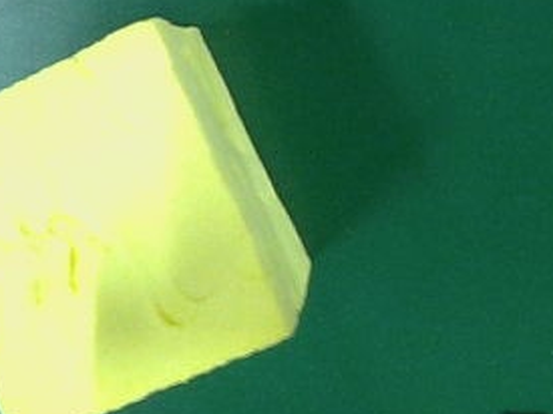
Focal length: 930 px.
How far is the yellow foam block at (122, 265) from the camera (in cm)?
16.5
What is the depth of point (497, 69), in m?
0.21
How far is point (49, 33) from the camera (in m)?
0.23
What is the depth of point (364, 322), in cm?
21.6
